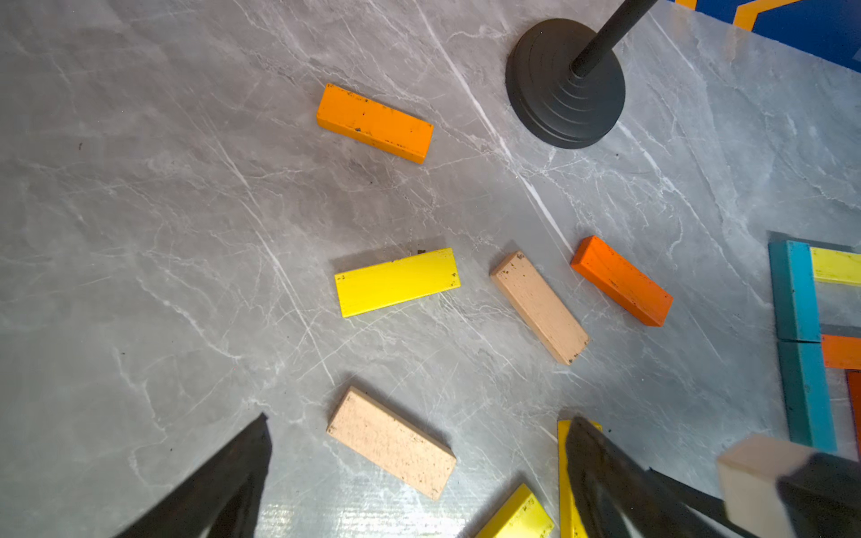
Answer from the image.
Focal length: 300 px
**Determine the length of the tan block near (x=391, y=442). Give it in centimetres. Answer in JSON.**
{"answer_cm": 8.9}

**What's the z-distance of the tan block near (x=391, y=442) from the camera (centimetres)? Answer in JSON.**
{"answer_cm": 20.4}

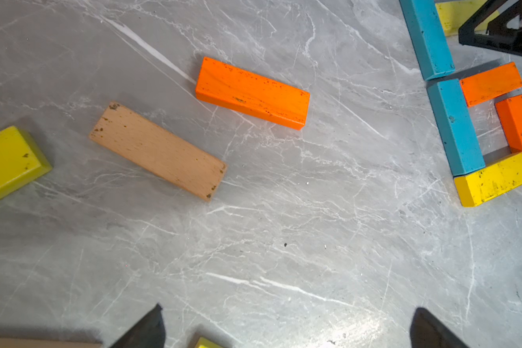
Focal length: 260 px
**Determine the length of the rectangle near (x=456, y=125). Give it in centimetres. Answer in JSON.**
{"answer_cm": 9.0}

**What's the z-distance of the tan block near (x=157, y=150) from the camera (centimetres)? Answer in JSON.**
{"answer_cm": 18.4}

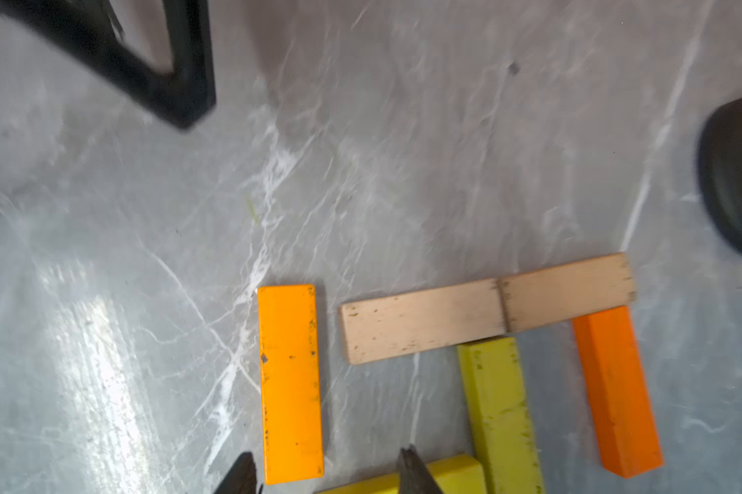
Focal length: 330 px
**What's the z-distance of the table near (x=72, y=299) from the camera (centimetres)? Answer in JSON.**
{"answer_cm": 16.2}

